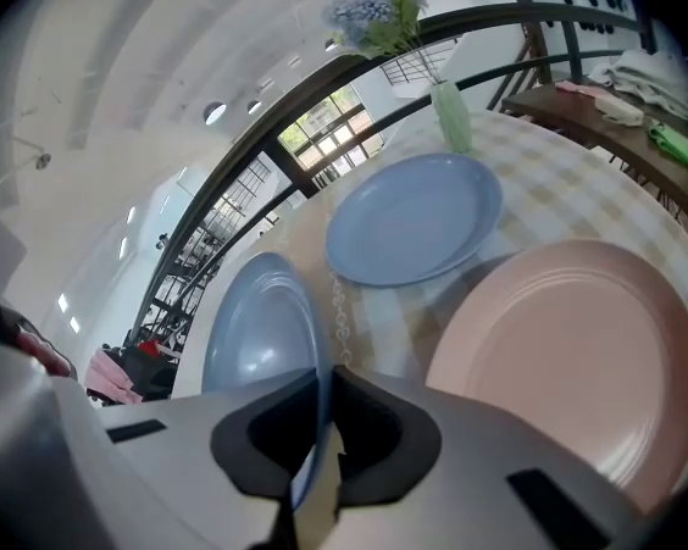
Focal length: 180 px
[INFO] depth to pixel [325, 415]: 4 inches.
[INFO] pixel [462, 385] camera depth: 5 inches.
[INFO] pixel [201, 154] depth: 130 inches.
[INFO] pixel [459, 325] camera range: 5 inches.
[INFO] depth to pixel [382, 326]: 8 inches.
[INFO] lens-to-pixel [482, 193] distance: 8 inches.
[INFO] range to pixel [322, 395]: 4 inches.
